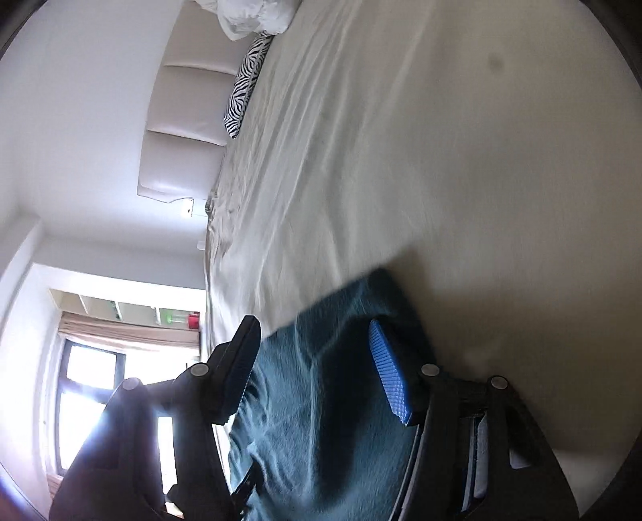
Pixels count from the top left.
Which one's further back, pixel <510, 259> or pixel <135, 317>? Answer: pixel <135, 317>
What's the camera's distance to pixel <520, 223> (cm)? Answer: 6.7 cm
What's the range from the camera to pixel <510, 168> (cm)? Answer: 7.0 cm
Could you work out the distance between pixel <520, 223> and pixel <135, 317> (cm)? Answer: 281.8 cm
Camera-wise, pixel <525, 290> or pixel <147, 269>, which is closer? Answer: pixel <525, 290>
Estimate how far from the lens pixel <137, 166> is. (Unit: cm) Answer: 142.2 cm
